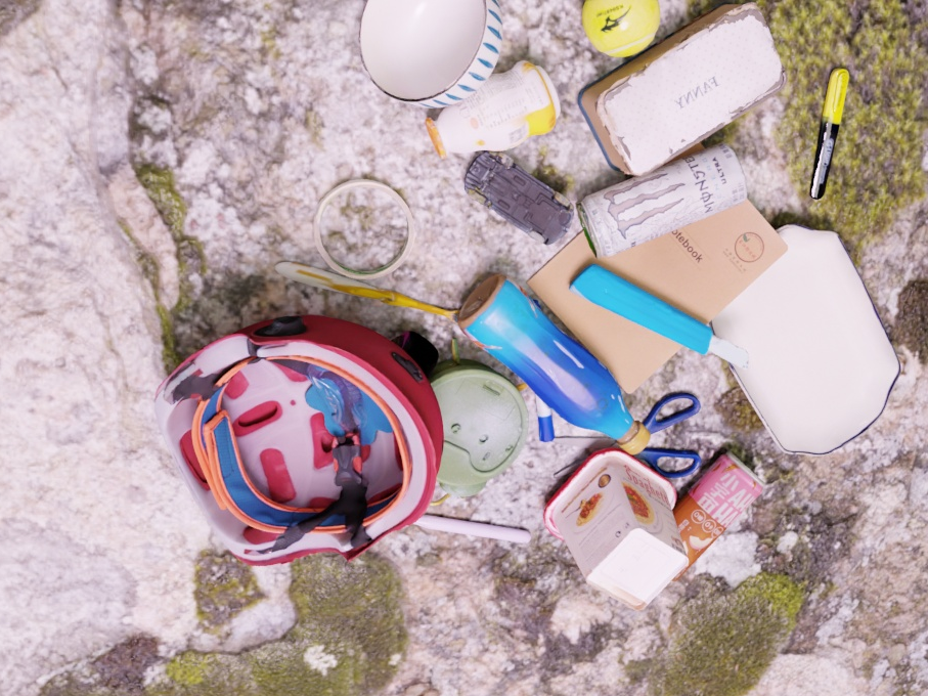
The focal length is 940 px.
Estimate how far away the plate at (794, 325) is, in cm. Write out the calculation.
Opposite edges: (777, 228), (874, 421)
Real span across the line of sight ≈ 22.3 cm
Apparent span = √((874 - 777)² + (421 - 228)²) = 216 px
Depth = focal length × real span / apparent span = 940 × 22.3 / 216 = 97.0 cm
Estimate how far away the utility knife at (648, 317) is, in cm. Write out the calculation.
Opposite edges: (577, 275), (748, 360)
Real span across the line of sight ≈ 17.9 cm
Apparent span = √((748 - 577)² + (360 - 275)²) = 191 px
Depth = focal length × real span / apparent span = 940 × 17.9 / 191 = 88.1 cm
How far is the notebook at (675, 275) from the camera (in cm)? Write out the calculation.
Opposite edges: (588, 349), (749, 201)
Real span across the line of sight ≈ 20.7 cm
Apparent span = √((749 - 588)² + (349 - 201)²) = 219 px
Depth = focal length × real span / apparent span = 940 × 20.7 / 219 = 88.8 cm
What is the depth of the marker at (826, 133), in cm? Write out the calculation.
Opposite edges: (841, 67), (816, 200)
Real span across the line of sight ≈ 13.0 cm
Apparent span = √((841 - 816)² + (200 - 67)²) = 135 px
Depth = focal length × real span / apparent span = 940 × 13.0 / 135 = 90.5 cm
